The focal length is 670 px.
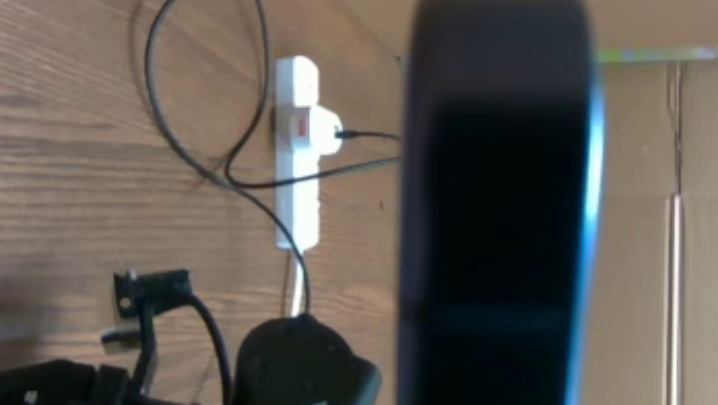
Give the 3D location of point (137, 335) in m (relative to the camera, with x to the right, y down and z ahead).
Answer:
(-0.125, 0.076, 0.393)

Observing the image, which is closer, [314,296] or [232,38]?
[232,38]

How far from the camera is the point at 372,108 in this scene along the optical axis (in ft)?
3.29

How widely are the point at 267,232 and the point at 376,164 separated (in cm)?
32.3

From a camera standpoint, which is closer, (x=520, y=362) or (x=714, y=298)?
(x=520, y=362)

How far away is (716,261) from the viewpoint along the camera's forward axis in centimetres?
97.4

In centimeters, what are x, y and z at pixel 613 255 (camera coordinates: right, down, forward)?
(40.7, 8.4, 103.1)

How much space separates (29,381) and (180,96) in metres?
0.30

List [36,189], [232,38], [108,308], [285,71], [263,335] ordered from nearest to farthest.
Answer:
[263,335]
[36,189]
[108,308]
[232,38]
[285,71]

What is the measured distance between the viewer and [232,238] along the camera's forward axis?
65.7 centimetres

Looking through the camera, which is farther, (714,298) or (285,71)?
(714,298)

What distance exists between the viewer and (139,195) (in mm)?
539

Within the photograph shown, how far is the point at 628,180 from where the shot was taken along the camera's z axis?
40.80 inches

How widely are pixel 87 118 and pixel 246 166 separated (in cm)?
20.7

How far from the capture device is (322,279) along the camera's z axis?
844 mm

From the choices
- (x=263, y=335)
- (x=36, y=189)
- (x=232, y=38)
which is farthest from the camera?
(x=232, y=38)

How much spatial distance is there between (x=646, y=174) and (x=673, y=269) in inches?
6.14

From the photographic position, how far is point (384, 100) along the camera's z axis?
3.442 ft

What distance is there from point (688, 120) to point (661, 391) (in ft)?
1.40

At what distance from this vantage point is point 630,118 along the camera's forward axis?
1.05 metres

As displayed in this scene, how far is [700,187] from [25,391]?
0.96 m

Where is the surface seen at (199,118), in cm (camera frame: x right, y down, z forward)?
(-13.8, -7.2, 61.1)

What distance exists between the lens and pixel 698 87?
3.329 feet
